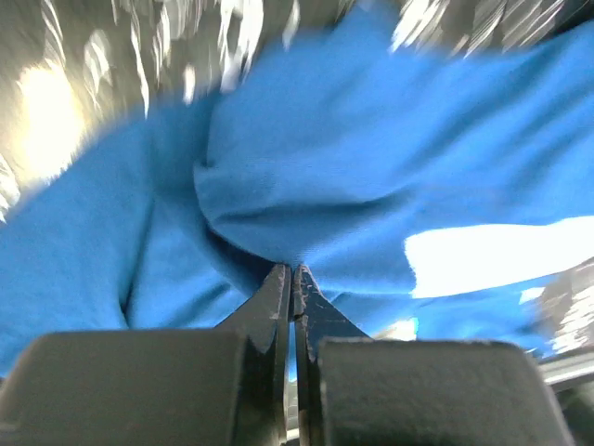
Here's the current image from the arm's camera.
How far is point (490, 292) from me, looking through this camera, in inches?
12.7 in
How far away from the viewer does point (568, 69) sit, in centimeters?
24.9 cm
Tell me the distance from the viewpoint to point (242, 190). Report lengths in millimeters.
195 mm
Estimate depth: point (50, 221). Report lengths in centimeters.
18.2 cm
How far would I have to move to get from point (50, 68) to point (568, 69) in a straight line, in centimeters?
31.4 cm
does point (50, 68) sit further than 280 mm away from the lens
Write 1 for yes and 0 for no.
0
